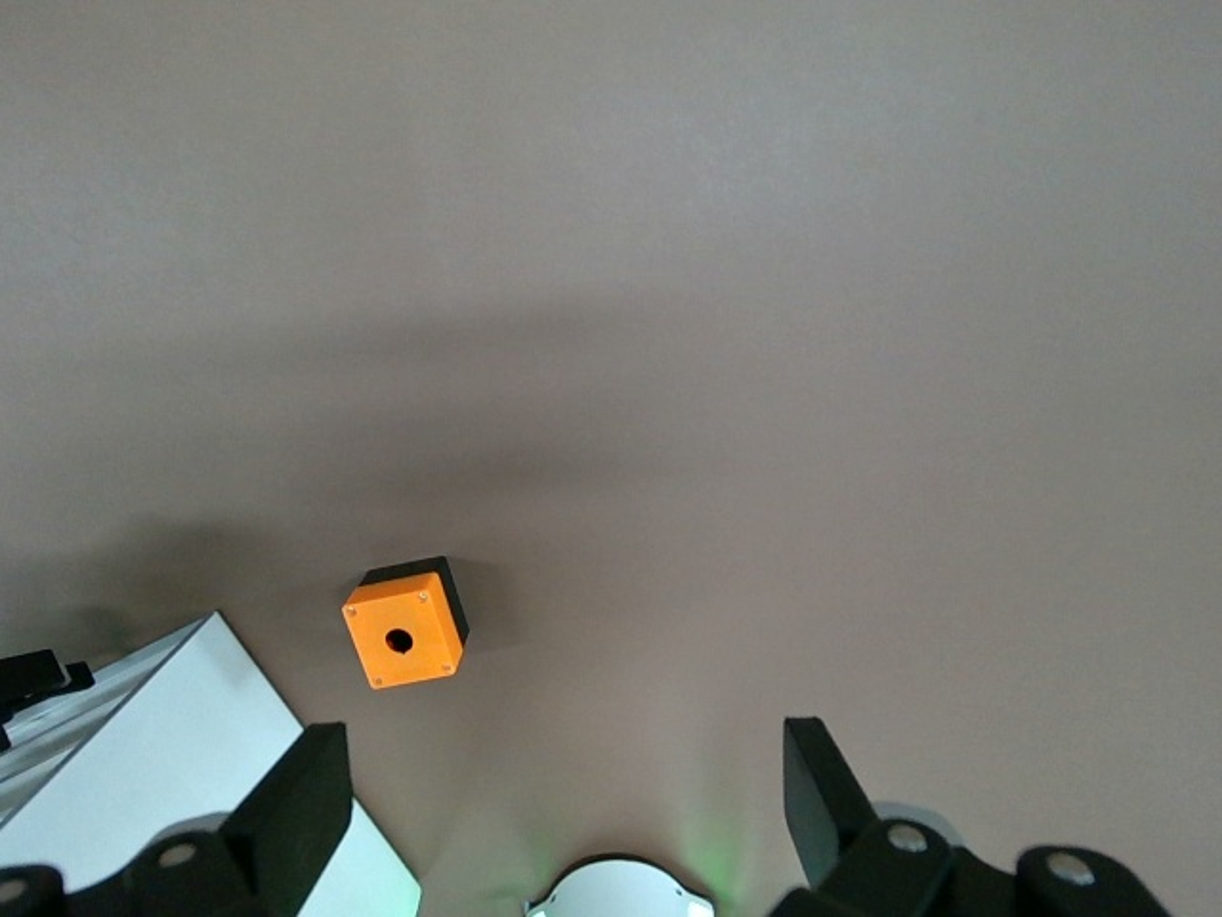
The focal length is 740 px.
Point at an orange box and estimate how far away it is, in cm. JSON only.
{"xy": [405, 619], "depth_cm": 57.4}
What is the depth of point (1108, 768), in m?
0.69
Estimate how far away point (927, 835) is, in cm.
10.2
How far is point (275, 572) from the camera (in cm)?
63.2
